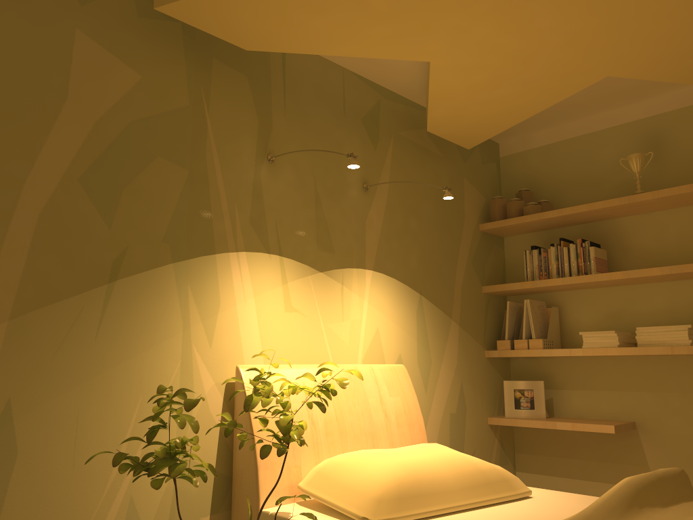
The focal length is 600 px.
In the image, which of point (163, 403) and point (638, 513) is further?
point (638, 513)

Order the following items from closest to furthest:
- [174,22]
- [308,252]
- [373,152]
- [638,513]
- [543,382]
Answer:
[638,513]
[174,22]
[308,252]
[373,152]
[543,382]

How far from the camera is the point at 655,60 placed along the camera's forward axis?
8.33 feet

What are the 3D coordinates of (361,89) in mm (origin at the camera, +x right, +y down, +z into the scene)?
(77, -902, 3166)

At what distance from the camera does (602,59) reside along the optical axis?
2.53 m

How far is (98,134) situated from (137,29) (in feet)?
1.52

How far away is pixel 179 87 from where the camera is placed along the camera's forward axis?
7.76ft

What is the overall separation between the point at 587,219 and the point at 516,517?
82.4 inches

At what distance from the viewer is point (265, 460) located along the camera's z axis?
2.21 m

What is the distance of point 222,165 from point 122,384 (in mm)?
950

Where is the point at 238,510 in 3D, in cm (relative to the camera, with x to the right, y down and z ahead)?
(-40, 93, 222)

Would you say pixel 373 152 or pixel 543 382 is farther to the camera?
pixel 543 382

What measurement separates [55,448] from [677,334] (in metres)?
2.80

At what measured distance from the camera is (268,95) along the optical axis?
269 cm

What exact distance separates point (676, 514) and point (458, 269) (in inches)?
75.3

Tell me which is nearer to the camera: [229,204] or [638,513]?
[638,513]

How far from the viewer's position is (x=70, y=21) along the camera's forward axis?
208cm

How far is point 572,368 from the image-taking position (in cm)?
361

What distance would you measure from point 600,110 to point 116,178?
9.38 ft

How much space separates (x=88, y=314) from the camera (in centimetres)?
200

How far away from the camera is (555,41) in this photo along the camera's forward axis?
2.39m

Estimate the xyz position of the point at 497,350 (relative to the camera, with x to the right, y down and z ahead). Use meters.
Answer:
(0.93, 0.55, 3.67)

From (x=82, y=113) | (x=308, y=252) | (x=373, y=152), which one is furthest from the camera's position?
(x=373, y=152)
